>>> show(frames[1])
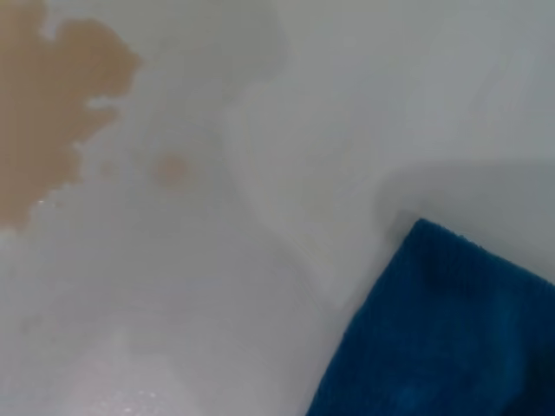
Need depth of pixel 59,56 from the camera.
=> 21.8 centimeters
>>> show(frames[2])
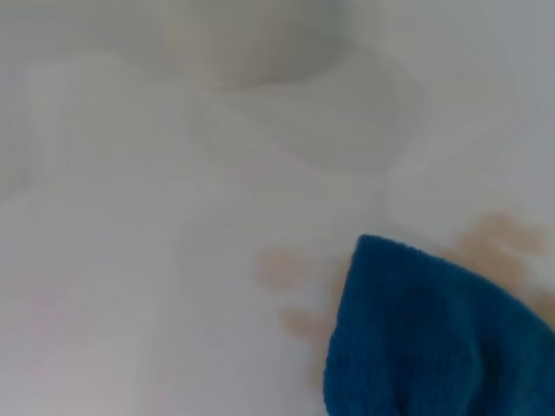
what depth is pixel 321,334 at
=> 24.4 centimeters
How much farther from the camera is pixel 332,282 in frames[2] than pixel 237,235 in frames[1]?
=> 3.4 centimeters
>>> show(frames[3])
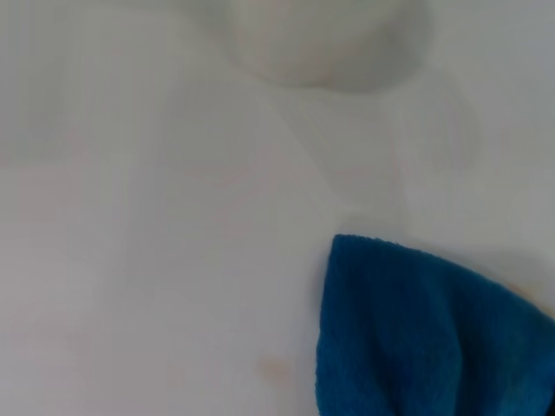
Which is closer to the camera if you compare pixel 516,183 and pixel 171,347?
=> pixel 171,347
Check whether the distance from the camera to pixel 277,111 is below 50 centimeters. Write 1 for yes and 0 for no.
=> 1
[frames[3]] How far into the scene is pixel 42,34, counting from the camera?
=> 22.0 centimeters
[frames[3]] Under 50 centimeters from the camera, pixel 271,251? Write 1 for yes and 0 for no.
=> 1
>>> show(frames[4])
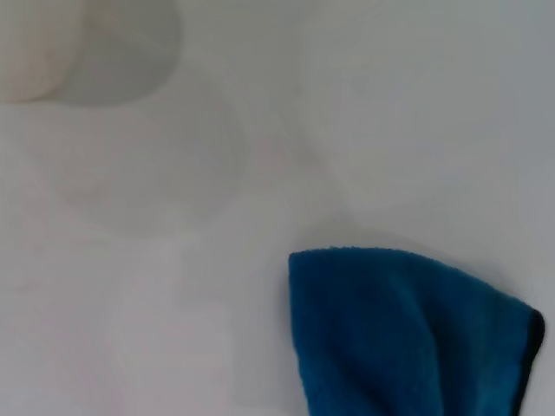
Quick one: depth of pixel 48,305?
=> 20.0 centimeters
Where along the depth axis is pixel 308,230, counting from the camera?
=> 23.0 centimeters
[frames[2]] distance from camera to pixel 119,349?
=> 23.8 centimeters
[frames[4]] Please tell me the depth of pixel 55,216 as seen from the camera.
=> 20.4 centimeters
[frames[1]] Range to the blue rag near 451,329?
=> 22.0 centimeters
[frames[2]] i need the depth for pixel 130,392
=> 23.5 centimeters
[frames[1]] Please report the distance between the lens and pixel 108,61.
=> 21.9 centimeters
